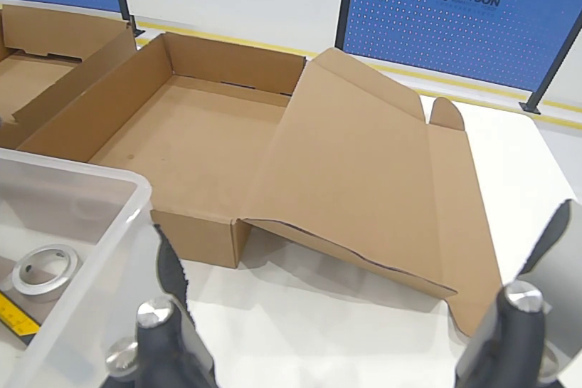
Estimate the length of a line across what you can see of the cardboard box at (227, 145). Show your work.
Physical size ~ 47.9 cm
Edges: (71, 104), (484, 213)
Apparent size = sqrt((484 - 71)**2 + (213 - 104)**2) = 427 px
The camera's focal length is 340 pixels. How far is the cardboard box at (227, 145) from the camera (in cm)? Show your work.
Depth = focal length * physical size / apparent size = 340 * 47.9 / 427 = 38.1 cm
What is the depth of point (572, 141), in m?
2.146
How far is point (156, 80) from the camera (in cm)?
47.8
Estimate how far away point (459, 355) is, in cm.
29.0
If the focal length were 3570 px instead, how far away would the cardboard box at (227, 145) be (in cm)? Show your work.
Depth = focal length * physical size / apparent size = 3570 * 47.9 / 427 = 400.5 cm
